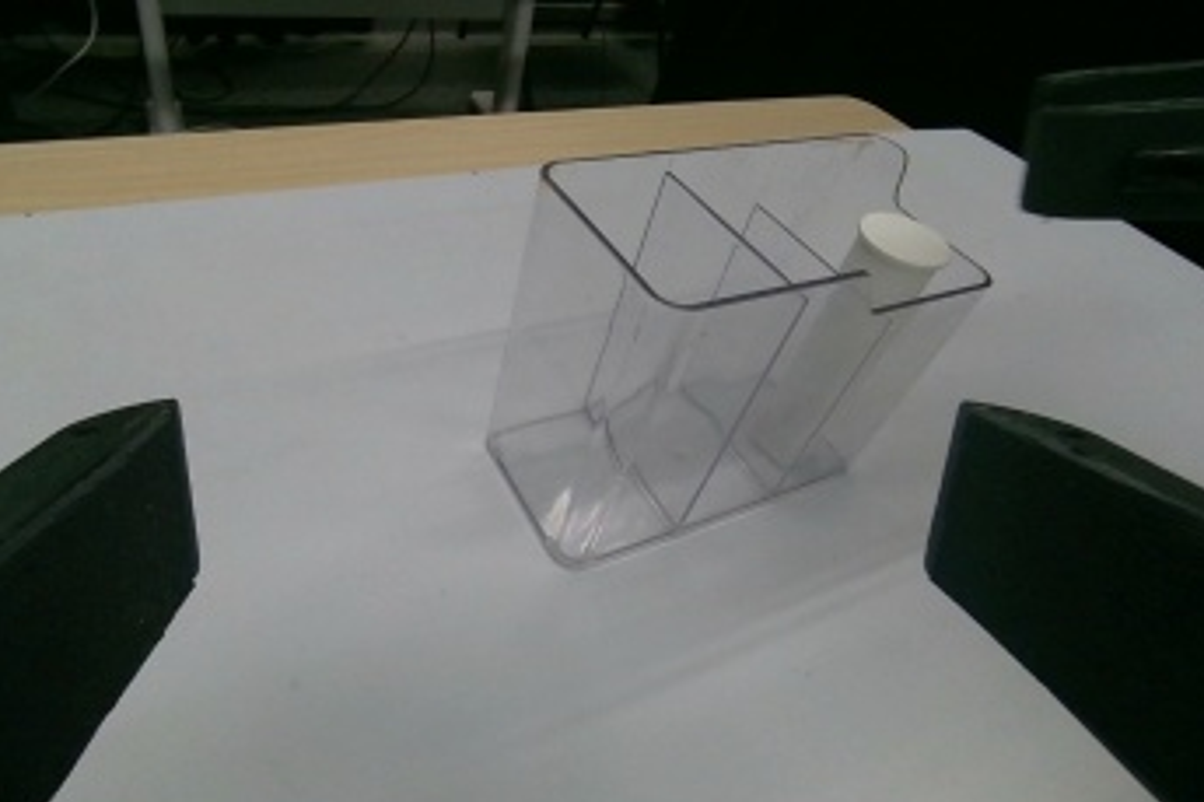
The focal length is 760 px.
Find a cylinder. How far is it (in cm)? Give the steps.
Position in the image: (894, 264)
Edges: (777, 463), (914, 218)
Apparent size = √((914 - 777)² + (463 - 218)²) = 281 px
True size ≈ 8.3 cm
Depth = focal length · true size / apparent size = 760 · 8.3 / 281 = 22.4 cm
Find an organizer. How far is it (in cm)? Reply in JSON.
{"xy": [715, 390], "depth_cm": 19.0}
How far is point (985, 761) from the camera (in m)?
0.210
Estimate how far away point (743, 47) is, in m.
1.243
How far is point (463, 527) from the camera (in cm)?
23.8
